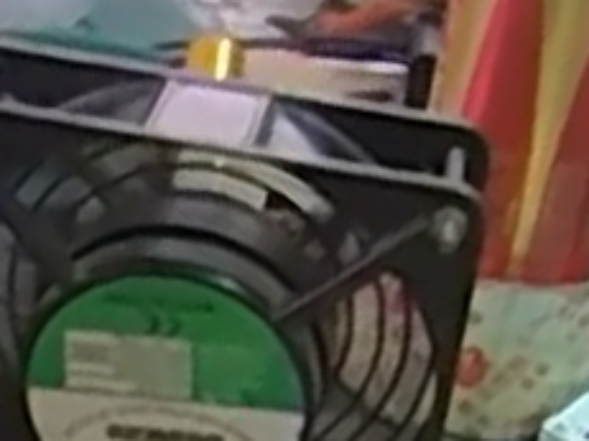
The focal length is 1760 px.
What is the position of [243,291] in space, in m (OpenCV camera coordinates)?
(-0.011, 0.015, 0.366)

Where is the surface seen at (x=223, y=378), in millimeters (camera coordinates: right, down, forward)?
(-15, 33, 371)

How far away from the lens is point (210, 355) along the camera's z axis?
0.37 meters

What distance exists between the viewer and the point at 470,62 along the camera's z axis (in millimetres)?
469

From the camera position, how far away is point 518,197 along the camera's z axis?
0.48 meters

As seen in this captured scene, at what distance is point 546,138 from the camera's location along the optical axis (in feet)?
1.54

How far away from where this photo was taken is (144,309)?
0.37m

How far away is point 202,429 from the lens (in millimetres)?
376

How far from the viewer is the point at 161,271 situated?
36.3 centimetres

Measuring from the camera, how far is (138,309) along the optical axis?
14.52 inches

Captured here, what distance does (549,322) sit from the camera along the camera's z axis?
18.54 inches

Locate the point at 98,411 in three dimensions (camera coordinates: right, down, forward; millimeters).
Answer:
(-42, 41, 377)
